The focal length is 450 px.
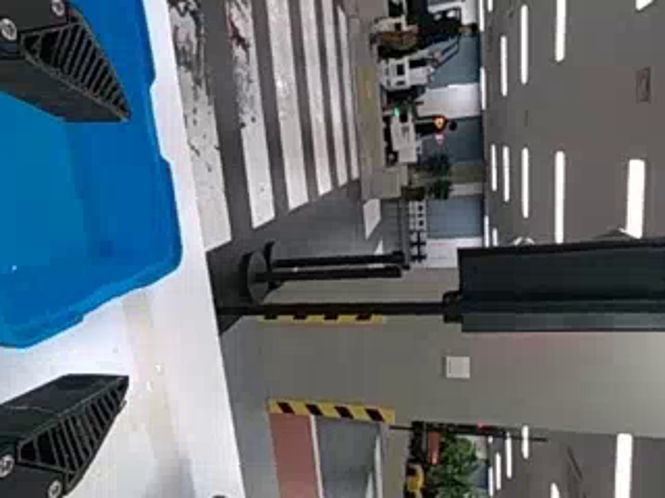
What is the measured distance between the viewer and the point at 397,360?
2.602 metres

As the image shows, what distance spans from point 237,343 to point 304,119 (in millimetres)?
2282

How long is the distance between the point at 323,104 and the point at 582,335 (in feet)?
10.885

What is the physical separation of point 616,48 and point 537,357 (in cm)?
330.4

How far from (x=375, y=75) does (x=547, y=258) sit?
6461 mm

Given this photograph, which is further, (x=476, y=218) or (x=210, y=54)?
(x=476, y=218)

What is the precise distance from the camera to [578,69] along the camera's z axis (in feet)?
17.024

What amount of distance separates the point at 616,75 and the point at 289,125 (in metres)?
3.001

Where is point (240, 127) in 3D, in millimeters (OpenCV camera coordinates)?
(-556, -727, 2641)

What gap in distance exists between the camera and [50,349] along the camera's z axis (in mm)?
403

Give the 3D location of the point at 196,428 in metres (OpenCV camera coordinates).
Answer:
(-0.200, 0.264, 0.642)

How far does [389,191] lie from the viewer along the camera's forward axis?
23.520ft

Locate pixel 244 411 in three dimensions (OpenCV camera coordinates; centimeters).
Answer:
(-50.6, 93.0, 252.3)

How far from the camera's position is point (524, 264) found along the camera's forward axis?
170.6 cm

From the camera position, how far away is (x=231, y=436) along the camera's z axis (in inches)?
29.47

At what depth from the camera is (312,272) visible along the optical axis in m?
2.661

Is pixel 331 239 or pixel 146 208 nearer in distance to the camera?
pixel 146 208

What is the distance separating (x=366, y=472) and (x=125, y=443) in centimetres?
593.3

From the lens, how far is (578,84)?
5199 millimetres

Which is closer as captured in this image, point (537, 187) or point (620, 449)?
point (620, 449)

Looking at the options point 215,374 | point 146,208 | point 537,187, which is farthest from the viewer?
point 537,187

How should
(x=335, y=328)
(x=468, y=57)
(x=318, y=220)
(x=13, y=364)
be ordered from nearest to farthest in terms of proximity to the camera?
(x=13, y=364) < (x=335, y=328) < (x=318, y=220) < (x=468, y=57)

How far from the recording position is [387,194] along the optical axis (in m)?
7.152
